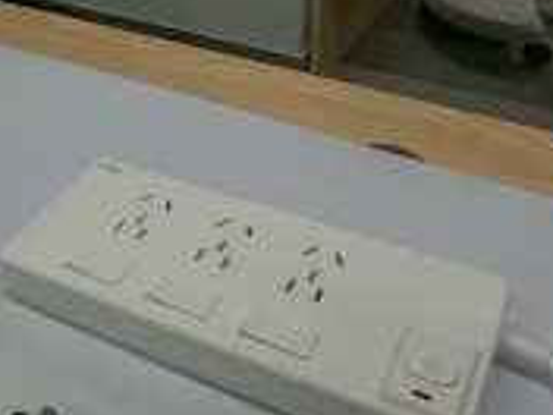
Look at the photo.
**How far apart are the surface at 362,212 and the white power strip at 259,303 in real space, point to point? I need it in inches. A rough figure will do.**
The Euclidean distance from the surface at 362,212 to the white power strip at 259,303 measures 4 inches.

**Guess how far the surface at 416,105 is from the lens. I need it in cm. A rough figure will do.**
The surface at 416,105 appears at a camera distance of 49 centimeters.

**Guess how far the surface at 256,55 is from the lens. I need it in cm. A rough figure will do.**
The surface at 256,55 is at a depth of 170 centimeters.

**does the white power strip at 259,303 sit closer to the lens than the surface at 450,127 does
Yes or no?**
Yes.

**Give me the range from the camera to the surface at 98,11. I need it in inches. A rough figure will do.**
The depth of the surface at 98,11 is 72 inches.

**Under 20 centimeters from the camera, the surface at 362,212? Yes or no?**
No.

